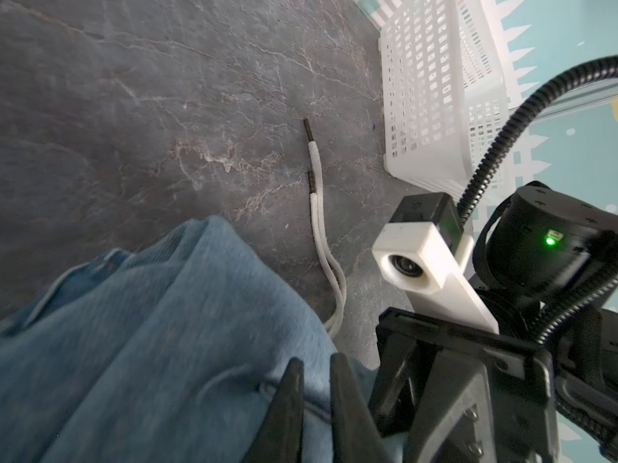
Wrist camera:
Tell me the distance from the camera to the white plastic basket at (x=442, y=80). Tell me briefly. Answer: Looks like 0.299 metres.
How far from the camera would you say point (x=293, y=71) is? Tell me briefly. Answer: I'd estimate 0.208 metres.
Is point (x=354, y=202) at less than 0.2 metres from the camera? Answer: no
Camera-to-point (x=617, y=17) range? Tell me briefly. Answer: Depth: 0.430 metres.
